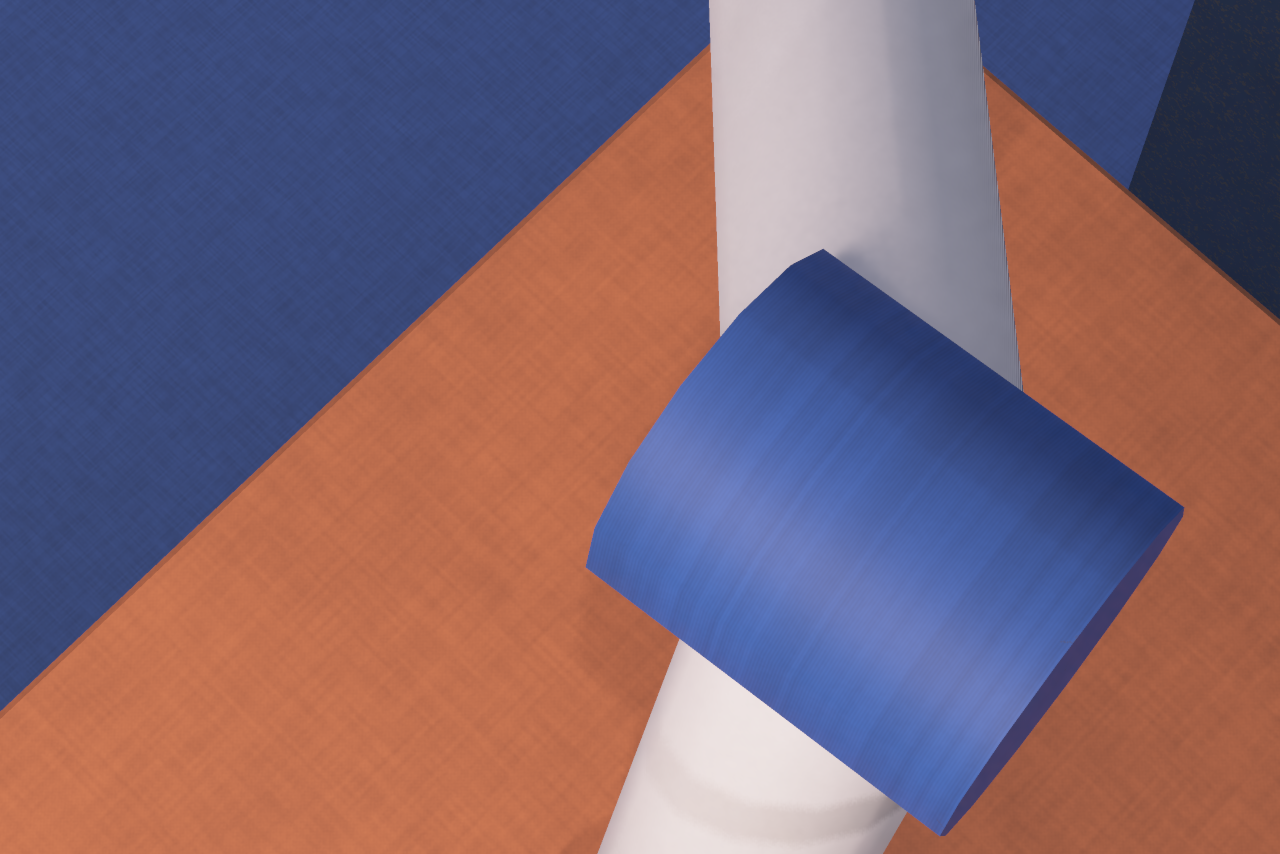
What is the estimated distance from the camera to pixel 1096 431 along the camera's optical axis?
2.279 ft

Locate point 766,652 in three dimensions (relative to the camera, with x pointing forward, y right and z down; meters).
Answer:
(0.367, 0.015, 0.028)

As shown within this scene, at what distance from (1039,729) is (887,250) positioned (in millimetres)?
303

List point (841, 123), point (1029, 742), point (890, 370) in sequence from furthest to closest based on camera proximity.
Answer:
point (1029, 742) → point (841, 123) → point (890, 370)

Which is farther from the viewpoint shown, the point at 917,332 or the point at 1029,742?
the point at 1029,742

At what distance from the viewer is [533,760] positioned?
67.3cm

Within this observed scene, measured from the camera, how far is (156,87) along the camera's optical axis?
1.428m

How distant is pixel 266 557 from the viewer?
0.689 meters

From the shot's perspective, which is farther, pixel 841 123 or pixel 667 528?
pixel 841 123

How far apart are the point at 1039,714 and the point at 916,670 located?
0.131ft

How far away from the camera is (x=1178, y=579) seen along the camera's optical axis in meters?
0.683

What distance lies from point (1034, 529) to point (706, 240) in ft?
1.184

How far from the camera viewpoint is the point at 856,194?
39.8 cm

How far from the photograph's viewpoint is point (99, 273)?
139.9 centimetres

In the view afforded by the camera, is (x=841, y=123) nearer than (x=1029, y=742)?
Yes

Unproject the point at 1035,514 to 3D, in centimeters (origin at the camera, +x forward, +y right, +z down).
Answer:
(35.8, 4.7, 1.0)

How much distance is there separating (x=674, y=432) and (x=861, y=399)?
0.023 meters

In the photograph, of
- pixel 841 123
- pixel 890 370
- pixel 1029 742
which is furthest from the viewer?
pixel 1029 742

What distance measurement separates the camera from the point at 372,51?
1432 mm

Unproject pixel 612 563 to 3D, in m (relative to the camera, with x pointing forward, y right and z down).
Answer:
(0.377, -0.003, 0.017)

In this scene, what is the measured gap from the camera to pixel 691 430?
0.363 metres

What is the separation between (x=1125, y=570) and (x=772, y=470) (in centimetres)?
4.4
